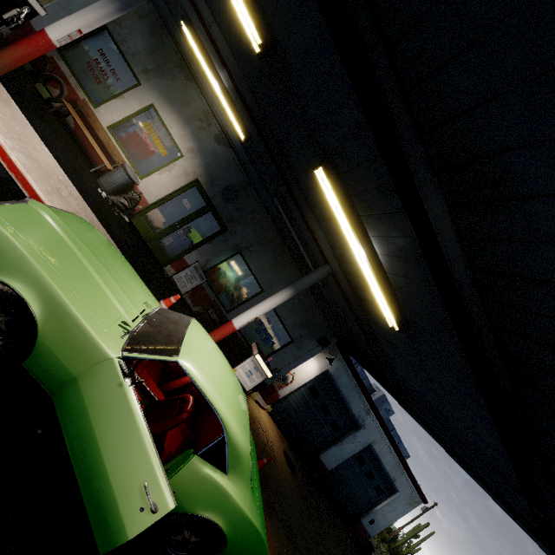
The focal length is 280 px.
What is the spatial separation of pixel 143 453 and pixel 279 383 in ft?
32.3

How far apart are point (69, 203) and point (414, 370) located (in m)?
7.47

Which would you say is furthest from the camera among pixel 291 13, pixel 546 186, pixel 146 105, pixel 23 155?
pixel 146 105

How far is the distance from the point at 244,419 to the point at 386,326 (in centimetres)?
343

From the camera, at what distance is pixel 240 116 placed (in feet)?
23.4

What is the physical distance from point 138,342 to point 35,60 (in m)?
9.95

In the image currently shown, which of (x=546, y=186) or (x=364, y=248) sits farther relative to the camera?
(x=364, y=248)

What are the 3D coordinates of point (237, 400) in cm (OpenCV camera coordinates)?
(-54, 165, 373)

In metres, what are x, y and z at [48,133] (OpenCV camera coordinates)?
(-5.54, -3.48, 6.72)

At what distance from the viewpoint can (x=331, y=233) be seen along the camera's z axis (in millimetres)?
5645

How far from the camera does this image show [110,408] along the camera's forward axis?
8.10 feet

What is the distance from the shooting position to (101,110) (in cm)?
831

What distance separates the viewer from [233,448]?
127 inches

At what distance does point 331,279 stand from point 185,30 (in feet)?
23.7

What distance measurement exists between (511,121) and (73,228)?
13.8 feet

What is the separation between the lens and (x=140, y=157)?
8750 millimetres

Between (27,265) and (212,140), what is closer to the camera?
(27,265)

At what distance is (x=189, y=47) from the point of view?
26.8 ft

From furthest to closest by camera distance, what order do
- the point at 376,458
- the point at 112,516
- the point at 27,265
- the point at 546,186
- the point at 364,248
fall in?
1. the point at 376,458
2. the point at 364,248
3. the point at 27,265
4. the point at 112,516
5. the point at 546,186

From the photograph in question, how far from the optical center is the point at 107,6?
4898 mm

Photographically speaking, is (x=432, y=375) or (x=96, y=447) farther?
(x=432, y=375)

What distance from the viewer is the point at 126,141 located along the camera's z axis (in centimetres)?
861

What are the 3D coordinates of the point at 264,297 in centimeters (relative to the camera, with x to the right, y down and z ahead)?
(-46, 71, 1016)
